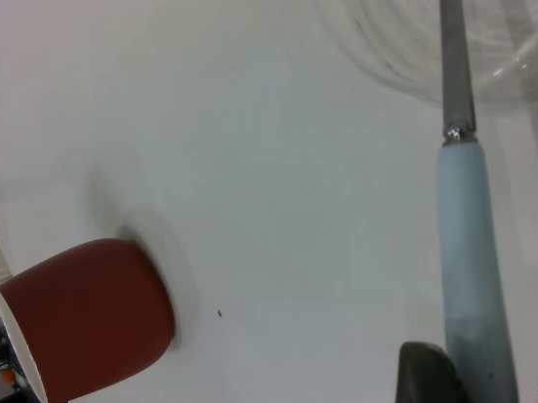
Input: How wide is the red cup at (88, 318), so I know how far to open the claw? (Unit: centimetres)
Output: ~10.9cm
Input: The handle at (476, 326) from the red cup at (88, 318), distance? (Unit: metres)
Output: ~0.270m
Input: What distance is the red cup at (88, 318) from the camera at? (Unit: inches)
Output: ~13.6in
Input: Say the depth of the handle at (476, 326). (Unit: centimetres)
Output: ~11.8cm
